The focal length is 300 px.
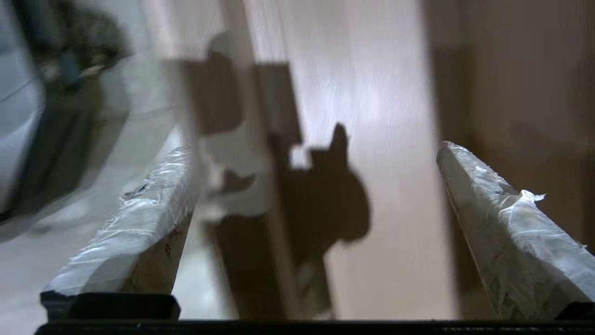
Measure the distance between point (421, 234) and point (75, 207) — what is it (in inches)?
24.38

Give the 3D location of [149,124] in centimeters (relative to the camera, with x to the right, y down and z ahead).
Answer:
(-27.1, -7.8, 54.0)

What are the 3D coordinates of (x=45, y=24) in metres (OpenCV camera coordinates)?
(-0.266, -0.149, 0.311)

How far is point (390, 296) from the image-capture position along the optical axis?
0.291 metres

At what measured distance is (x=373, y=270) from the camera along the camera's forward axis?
0.931 feet

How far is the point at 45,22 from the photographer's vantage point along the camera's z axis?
0.311 m

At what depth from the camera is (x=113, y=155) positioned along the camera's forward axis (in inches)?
21.77

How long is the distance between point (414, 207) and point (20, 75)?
40.2 centimetres

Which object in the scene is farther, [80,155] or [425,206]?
[80,155]

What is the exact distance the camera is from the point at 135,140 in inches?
21.49

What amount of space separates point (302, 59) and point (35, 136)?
11.41 inches

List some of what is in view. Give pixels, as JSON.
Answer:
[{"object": "drawer floor", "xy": [395, 139]}]

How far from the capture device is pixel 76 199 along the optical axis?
57.0 centimetres

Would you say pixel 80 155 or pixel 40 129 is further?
pixel 80 155

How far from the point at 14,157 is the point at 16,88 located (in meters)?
0.074

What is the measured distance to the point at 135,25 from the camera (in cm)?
51.0

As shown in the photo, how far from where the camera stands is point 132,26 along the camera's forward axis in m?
0.507

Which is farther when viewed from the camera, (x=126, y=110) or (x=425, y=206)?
(x=126, y=110)
